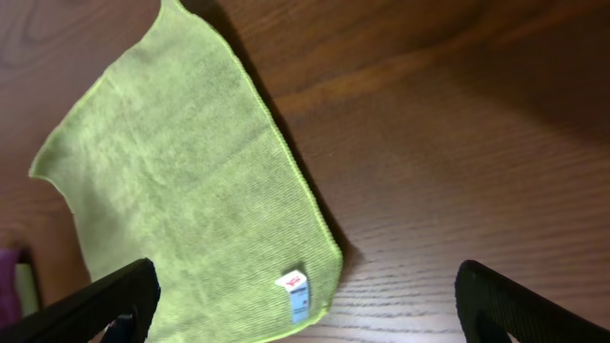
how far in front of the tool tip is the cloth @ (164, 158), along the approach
To be level with the cloth @ (164, 158), the gripper must still advance 20.2 cm.

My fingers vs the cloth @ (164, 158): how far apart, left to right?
For the fingers to line up with the cloth @ (164, 158), the hand should shift 13.4 cm to the left.

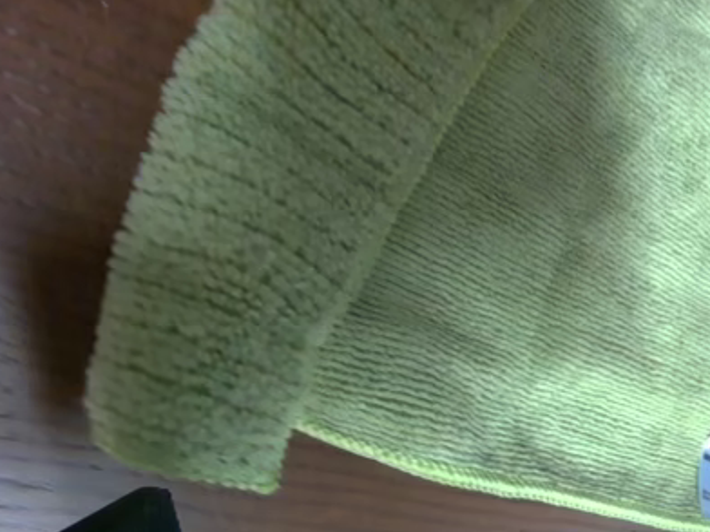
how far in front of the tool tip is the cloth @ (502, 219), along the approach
To be level with the cloth, the gripper must still advance 8.1 cm.

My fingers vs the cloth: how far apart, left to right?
For the fingers to line up with the cloth, the hand should shift 1.8 cm to the right.

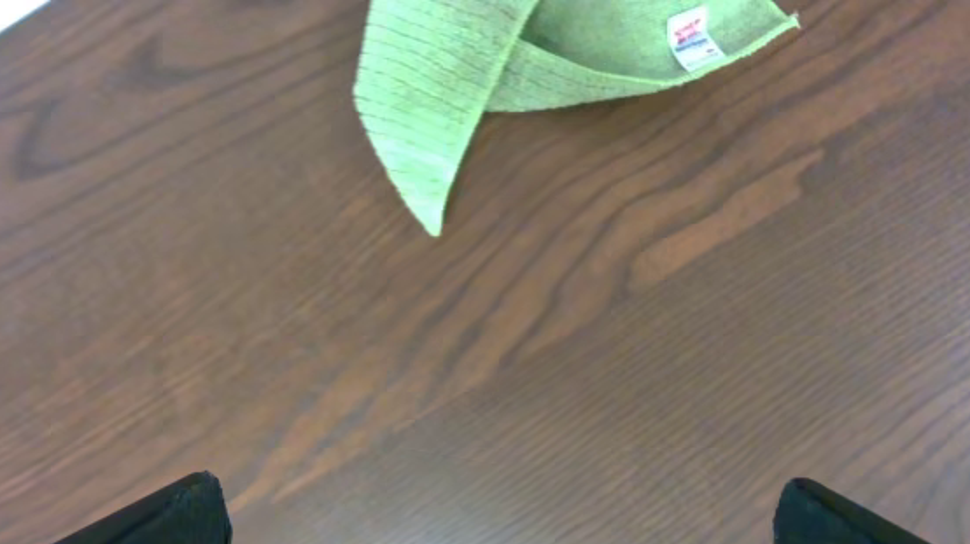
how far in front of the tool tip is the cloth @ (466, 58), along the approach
To be level with the cloth, the gripper must still advance 24.9 cm.

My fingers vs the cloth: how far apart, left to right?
For the fingers to line up with the cloth, the hand should shift 1.6 cm to the left.

